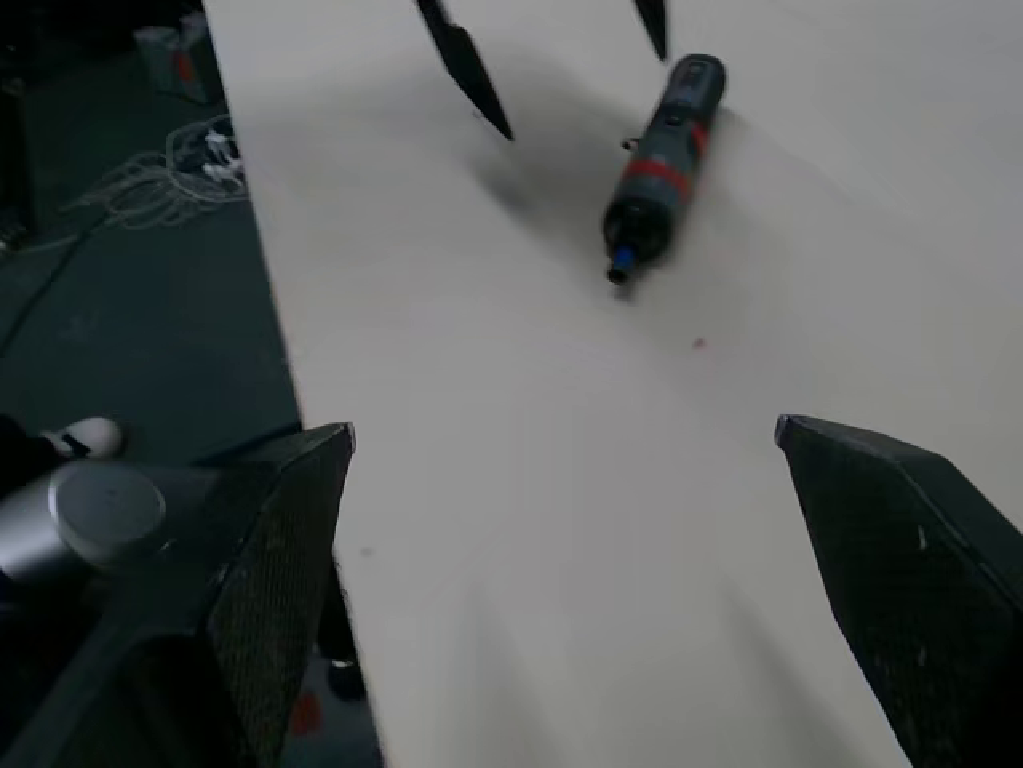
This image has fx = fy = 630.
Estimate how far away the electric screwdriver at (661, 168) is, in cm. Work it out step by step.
Physical span: about 2.9 cm
Edge pixels: (634, 156), (692, 182)
Apparent span = sqrt((692 - 634)^2 + (182 - 156)^2) = 64 px
Depth = focal length * physical span / apparent span = 630 * 2.9 / 64 = 28.5 cm
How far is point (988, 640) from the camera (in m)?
0.06
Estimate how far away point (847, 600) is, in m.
0.08
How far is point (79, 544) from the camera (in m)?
0.35
